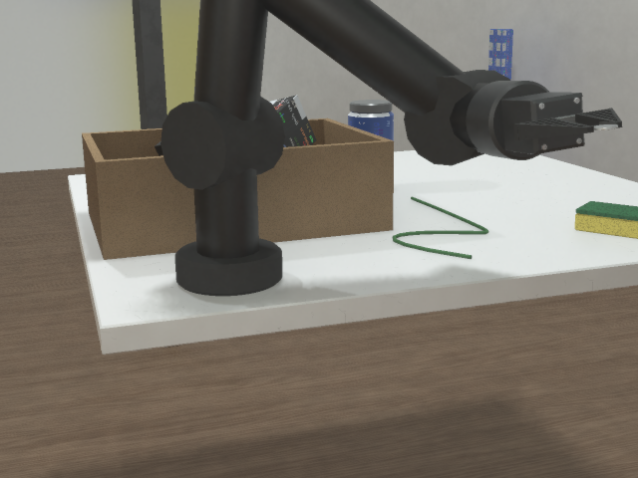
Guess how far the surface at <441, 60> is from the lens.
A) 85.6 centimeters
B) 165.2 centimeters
A)

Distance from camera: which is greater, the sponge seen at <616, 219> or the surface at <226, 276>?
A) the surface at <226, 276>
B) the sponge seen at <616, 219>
B)

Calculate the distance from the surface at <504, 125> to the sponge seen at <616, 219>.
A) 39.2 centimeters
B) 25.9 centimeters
A)

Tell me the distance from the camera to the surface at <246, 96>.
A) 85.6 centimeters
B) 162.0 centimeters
A)

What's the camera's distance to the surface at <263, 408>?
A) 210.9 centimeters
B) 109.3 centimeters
A)

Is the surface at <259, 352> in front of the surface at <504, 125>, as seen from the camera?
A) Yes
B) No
B)

